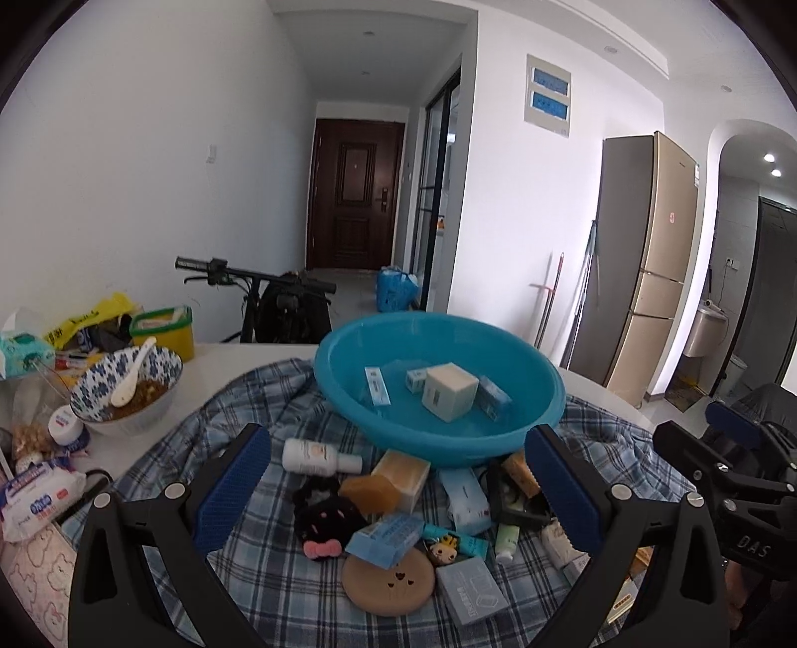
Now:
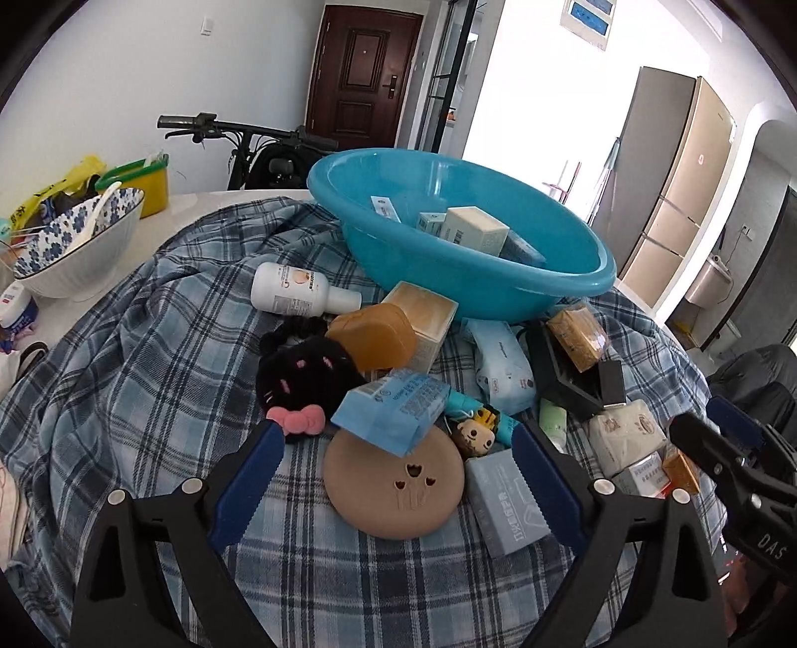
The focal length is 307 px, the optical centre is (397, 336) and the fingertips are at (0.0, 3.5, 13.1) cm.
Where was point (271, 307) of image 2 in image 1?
[298, 470]
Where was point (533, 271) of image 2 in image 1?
[483, 441]
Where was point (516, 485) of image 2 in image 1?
[471, 582]
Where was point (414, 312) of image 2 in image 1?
[398, 475]
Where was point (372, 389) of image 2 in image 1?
[368, 531]
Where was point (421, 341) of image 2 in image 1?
[403, 495]
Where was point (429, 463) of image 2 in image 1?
[409, 571]
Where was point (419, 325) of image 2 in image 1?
[401, 484]
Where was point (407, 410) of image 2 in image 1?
[390, 543]
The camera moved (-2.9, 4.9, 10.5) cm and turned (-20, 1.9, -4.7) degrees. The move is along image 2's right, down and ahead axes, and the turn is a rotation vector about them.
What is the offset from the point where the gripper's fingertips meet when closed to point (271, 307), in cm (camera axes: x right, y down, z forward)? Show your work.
Same point in image 1: (298, 470)
Lens distortion: too large to triangulate
Depth by eye: about 22.3 cm
Right of the camera: about -9.8 cm
Down from the camera: about -2.3 cm
From the fingertips = (right, down, depth) - fingertips = (-9.8, -2.3, 22.3) - (0.0, 3.5, 13.1) = (-9.8, -5.8, 9.2) cm
Between the fingers? no
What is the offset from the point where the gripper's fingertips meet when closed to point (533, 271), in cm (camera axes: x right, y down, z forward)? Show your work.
Same point in image 1: (483, 441)
Lens distortion: too large to triangulate
Depth by eye: about 18.5 cm
Right of the camera: about 9.0 cm
Down from the camera: about -4.3 cm
From the fingertips = (right, down, depth) - fingertips = (9.0, -4.3, 18.5) - (0.0, 3.5, 13.1) = (9.0, -7.8, 5.4) cm
Between the fingers? no
